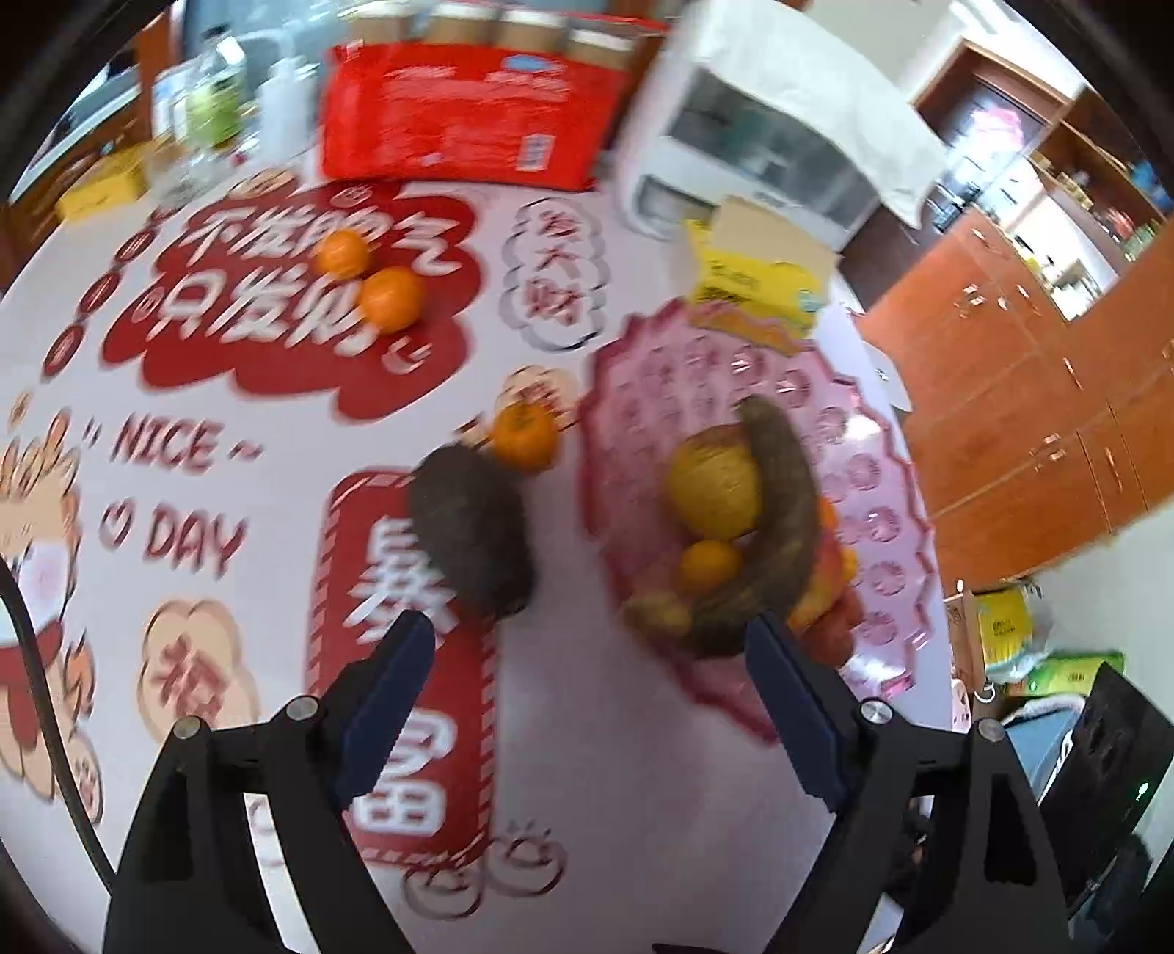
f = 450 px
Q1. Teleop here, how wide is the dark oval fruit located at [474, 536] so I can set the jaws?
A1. 51 millimetres.

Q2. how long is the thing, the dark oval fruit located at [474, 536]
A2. 83 millimetres.

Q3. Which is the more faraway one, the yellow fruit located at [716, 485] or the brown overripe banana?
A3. The yellow fruit.

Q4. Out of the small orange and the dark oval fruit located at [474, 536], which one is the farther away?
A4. The small orange.

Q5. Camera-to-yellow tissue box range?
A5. 345 millimetres.

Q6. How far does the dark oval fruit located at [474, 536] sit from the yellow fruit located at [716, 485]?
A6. 124 millimetres.

